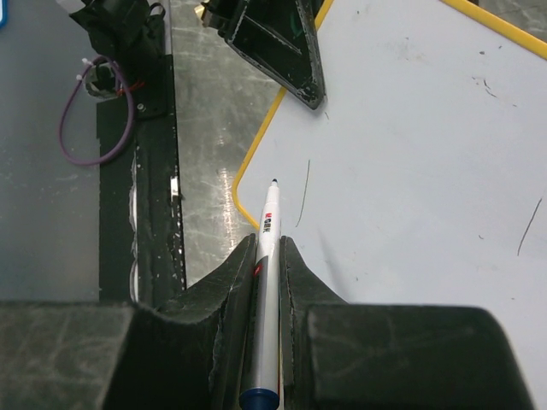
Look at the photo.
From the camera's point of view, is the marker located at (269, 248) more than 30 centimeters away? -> No.
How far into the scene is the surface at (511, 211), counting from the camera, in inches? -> 7.1 inches.
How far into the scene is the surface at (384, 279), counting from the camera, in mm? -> 227 millimeters.
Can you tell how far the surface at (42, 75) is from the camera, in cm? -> 56.6 centimeters.
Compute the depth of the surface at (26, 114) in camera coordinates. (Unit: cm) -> 54.5 centimeters.
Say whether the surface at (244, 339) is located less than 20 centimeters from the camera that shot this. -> Yes.
